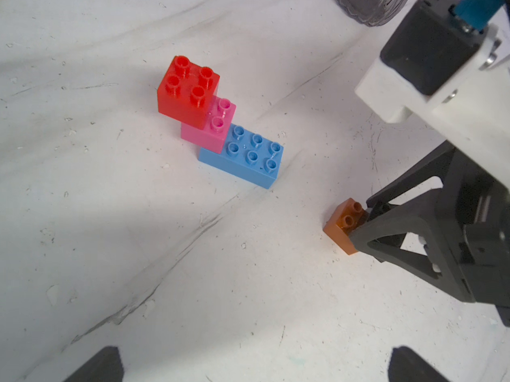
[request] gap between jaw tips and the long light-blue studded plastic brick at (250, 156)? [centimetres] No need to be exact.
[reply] It's 15cm.
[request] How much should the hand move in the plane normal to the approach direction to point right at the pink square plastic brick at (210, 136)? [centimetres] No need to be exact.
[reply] Move the gripper 3cm to the left and 4cm up.
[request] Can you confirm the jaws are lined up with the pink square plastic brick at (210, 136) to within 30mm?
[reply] nope
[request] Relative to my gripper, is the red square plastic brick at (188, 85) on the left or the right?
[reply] Easy: left.
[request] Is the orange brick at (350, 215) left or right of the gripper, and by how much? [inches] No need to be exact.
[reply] 3in to the right.
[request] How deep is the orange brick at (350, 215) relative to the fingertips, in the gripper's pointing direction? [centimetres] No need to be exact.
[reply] Approximately 14cm.
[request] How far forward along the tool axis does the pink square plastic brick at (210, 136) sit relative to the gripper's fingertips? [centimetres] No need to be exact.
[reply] About 13cm.
